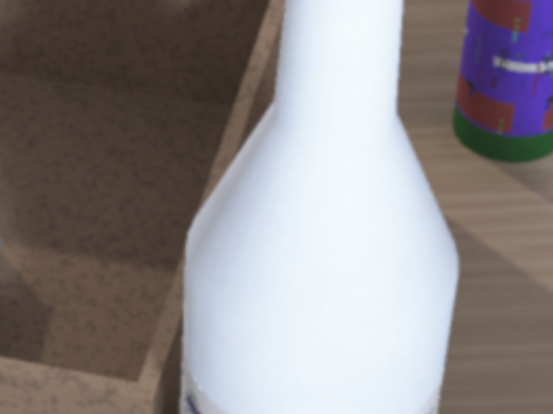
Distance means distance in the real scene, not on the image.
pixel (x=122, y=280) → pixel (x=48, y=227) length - 46 mm
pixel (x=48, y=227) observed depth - 841 mm
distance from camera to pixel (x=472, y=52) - 870 mm
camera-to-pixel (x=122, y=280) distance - 819 mm
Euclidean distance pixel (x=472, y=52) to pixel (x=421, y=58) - 80 mm
